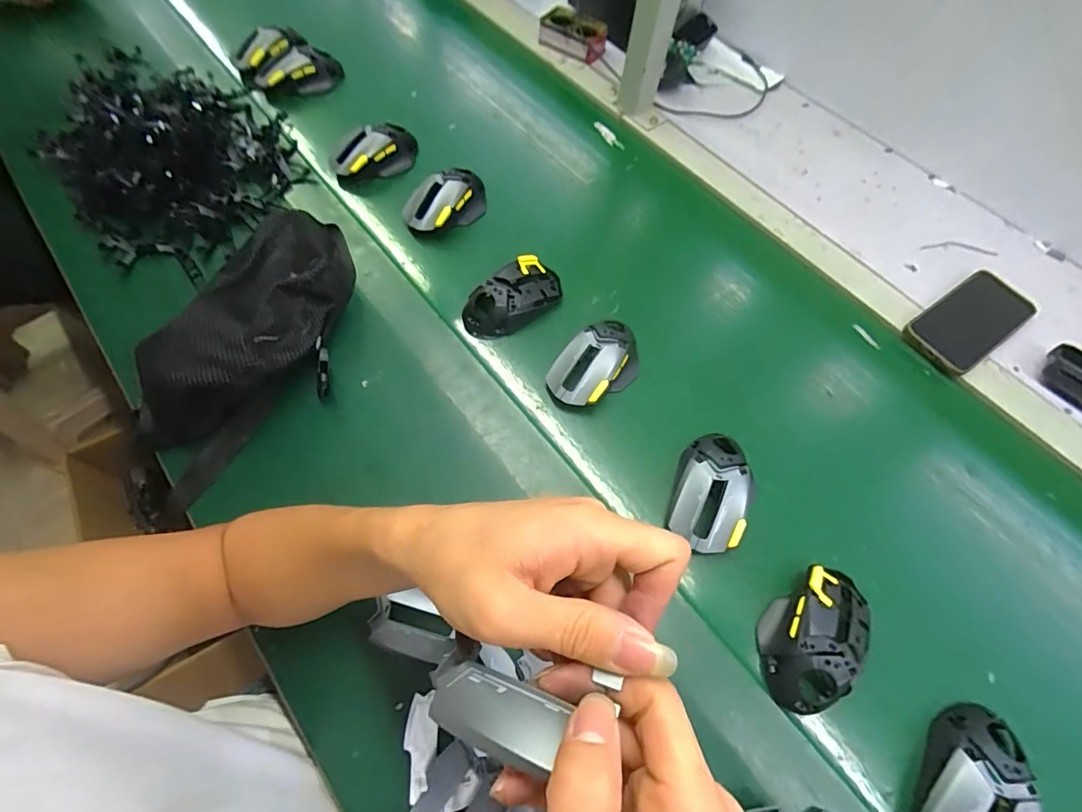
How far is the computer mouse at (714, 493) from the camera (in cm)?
44.6
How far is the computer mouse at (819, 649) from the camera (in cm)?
39.6
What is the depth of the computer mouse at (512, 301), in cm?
52.9
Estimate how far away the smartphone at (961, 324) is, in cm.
55.3
